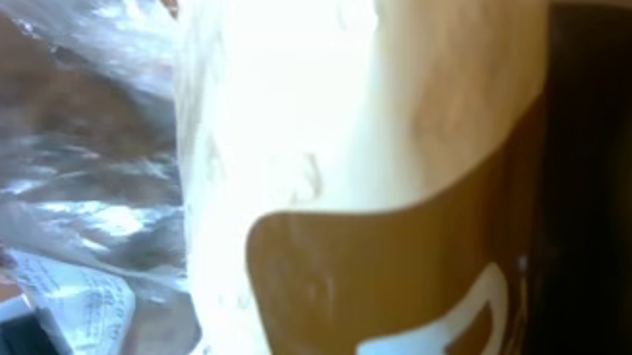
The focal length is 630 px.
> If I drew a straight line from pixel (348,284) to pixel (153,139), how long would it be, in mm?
My estimate is 73 millimeters.
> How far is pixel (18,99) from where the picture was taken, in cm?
Its depth is about 13.0 centimeters.
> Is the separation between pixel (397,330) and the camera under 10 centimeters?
yes
